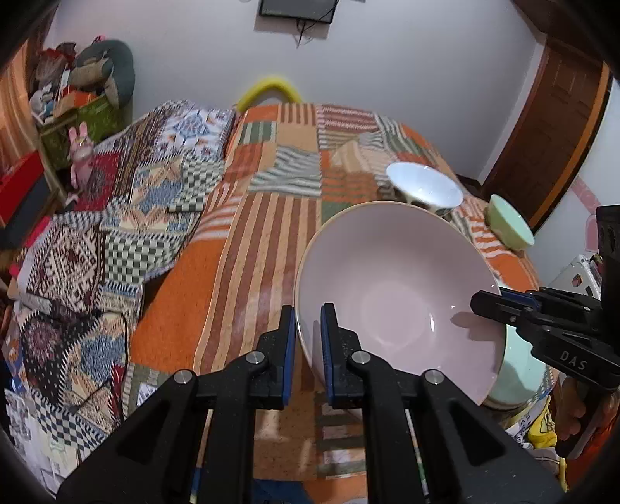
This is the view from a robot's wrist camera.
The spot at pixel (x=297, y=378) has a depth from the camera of nineteen centimetres.
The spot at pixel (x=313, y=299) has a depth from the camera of thirteen centimetres.
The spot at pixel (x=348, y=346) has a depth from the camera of nine centimetres.
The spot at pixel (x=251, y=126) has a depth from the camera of sixty centimetres.
